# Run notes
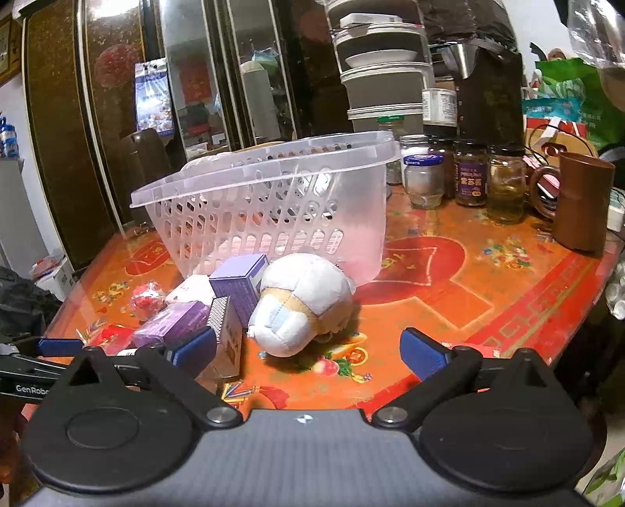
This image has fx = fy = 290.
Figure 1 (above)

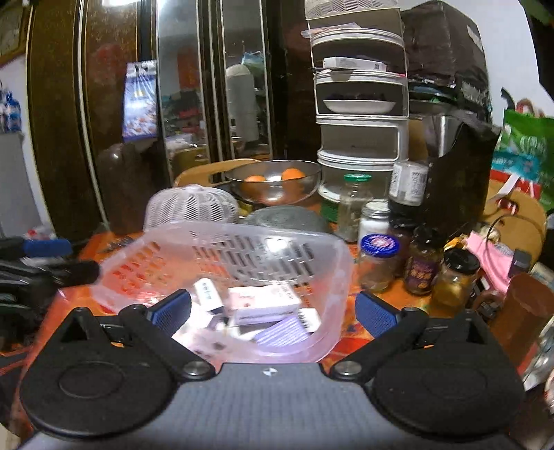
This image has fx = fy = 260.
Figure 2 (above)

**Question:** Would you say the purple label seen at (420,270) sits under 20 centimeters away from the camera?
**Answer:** no

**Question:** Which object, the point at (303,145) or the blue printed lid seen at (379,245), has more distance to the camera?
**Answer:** the point at (303,145)

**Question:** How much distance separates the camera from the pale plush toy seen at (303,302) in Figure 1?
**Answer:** 19.0 centimeters

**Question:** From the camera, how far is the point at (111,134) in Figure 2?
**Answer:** 92.7 centimeters

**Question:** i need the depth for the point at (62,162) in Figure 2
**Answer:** 86.9 centimeters

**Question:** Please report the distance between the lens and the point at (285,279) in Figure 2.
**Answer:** 35.1 centimeters

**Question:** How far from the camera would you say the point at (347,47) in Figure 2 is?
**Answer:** 42.8 centimeters

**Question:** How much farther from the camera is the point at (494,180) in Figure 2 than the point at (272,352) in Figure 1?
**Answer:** 43.0 centimeters

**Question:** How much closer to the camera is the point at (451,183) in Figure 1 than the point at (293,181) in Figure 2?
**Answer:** 28.5 centimeters

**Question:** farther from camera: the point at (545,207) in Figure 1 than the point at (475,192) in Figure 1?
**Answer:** no

